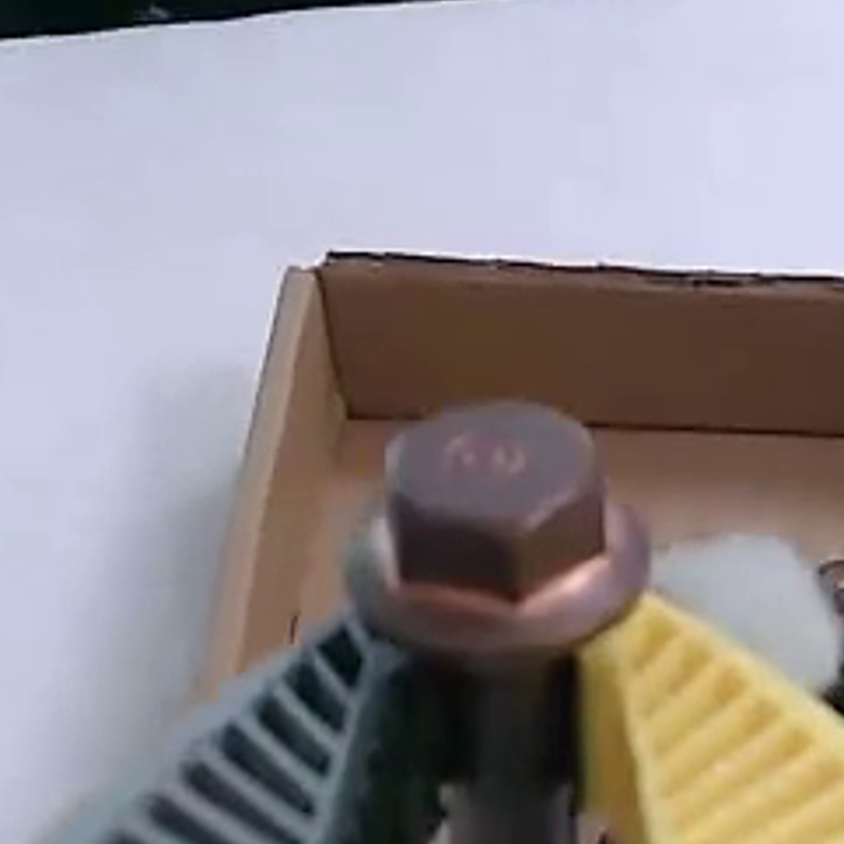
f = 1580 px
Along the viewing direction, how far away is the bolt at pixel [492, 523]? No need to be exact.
11 cm
